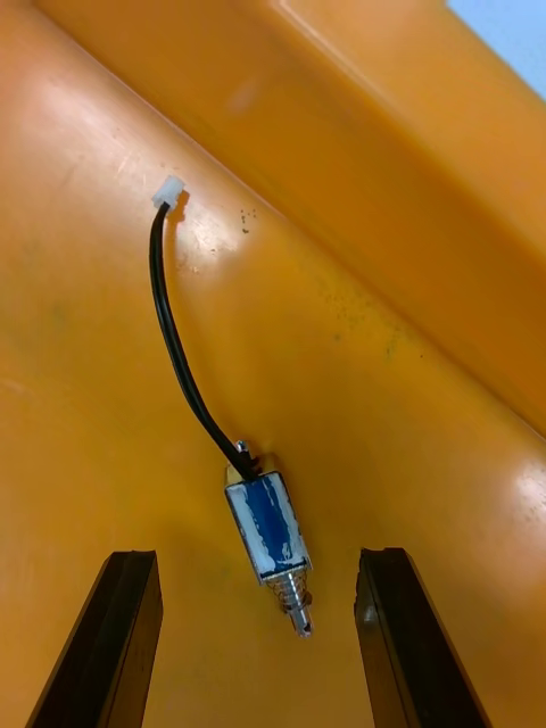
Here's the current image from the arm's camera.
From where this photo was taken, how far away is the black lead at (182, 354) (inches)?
Estimated at 4.2 in.

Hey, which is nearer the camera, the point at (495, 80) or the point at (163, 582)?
The point at (495, 80) is the nearer one.

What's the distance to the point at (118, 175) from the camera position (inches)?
4.7 in, roughly.

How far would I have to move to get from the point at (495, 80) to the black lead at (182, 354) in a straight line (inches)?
Straight line: 3.1 in.

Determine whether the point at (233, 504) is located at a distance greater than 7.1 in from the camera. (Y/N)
N.

